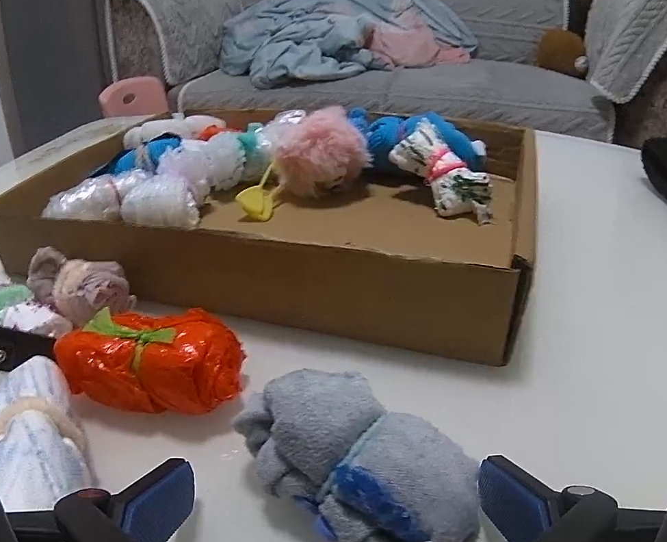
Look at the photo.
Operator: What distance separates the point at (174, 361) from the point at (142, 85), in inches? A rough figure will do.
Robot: Approx. 52 inches
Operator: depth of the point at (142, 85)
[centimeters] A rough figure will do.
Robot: Approx. 127 centimeters
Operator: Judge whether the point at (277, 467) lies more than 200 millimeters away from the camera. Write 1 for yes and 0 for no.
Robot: 0
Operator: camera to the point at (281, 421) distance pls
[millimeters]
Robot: Approx. 122 millimeters
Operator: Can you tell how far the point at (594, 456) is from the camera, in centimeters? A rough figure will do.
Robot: Approx. 16 centimeters
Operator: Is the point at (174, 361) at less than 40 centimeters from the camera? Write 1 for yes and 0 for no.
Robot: 1
